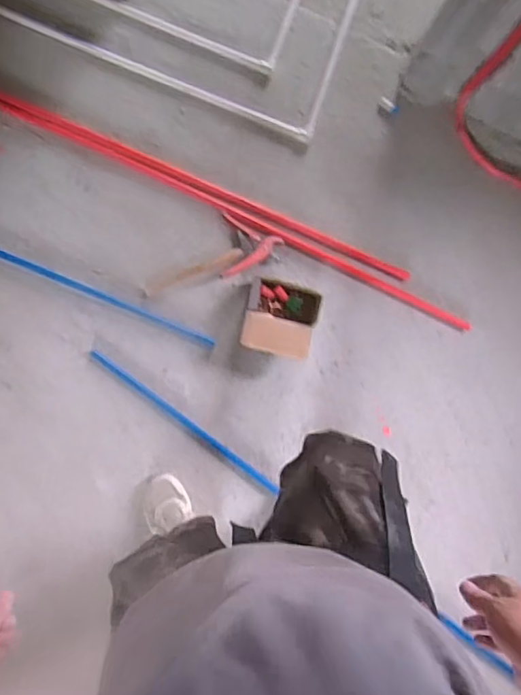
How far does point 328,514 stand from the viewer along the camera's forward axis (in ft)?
2.161

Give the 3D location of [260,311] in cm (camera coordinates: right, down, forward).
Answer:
(-0.1, -9.4, 144.2)

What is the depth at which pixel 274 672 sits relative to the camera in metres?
0.324

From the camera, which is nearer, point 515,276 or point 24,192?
point 24,192

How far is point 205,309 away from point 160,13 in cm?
87.7

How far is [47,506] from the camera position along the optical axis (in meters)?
1.386

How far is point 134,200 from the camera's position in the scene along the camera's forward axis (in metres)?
1.470

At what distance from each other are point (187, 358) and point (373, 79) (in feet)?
3.283

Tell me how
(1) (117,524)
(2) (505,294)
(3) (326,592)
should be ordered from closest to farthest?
(3) (326,592), (1) (117,524), (2) (505,294)

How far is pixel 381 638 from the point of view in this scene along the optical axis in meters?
0.420

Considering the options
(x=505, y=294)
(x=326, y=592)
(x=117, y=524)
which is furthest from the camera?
(x=505, y=294)

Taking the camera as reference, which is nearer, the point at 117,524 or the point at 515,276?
the point at 117,524

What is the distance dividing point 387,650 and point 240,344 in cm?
108.0

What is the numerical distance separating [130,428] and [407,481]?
0.769 metres

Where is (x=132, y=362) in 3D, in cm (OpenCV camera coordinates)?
(-33.9, 3.9, 144.6)

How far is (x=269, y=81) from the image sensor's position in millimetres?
1586

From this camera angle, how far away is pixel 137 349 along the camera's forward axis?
1.448 m

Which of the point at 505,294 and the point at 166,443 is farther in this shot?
the point at 505,294

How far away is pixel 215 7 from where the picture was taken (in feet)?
5.278

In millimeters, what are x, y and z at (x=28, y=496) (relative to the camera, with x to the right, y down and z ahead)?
(-585, 377, 1381)

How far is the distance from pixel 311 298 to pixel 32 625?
1.066 meters

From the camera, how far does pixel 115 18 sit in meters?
1.583

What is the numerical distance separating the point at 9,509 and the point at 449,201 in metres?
1.475
